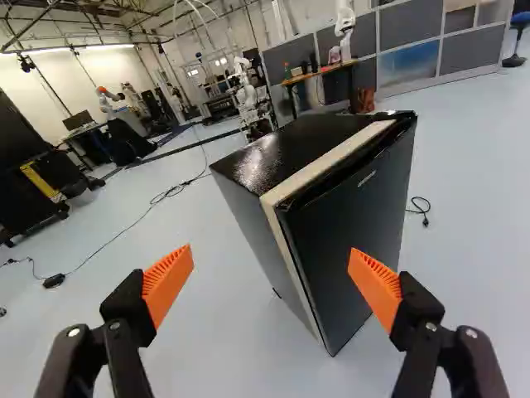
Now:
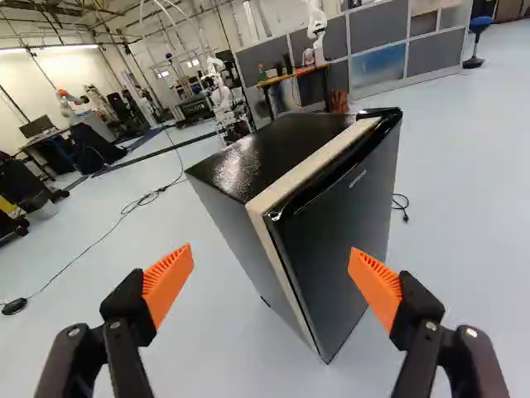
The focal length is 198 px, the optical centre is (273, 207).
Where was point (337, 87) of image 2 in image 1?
[363, 85]
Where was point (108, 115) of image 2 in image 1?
[142, 111]
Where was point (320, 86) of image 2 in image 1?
[346, 85]
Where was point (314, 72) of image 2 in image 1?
[339, 70]
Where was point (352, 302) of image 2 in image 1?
[360, 299]
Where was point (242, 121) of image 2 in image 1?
[265, 119]
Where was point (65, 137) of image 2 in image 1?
[103, 130]
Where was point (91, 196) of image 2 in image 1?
[124, 186]
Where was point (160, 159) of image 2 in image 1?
[187, 154]
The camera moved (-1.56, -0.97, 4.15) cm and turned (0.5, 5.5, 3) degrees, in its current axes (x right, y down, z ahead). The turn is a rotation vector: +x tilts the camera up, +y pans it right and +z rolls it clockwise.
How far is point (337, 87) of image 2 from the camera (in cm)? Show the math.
Match in image 1: (363, 85)
Lens distortion: small
With the camera's turn undone = (363, 85) rotated by (-0.5, -5.5, -3) degrees = (334, 88)
Shift in x = 334 − 337 = -3 px, too small to triangulate
Estimated depth ≈ 335.6 cm
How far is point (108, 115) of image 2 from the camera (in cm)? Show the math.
Match in image 1: (142, 111)
Lens distortion: small
With the camera's turn undone = (142, 111) rotated by (-0.5, -5.5, -3) degrees = (108, 114)
Shift in y = 114 − 115 = -1 px, too small to triangulate
Estimated depth ≈ 576.1 cm
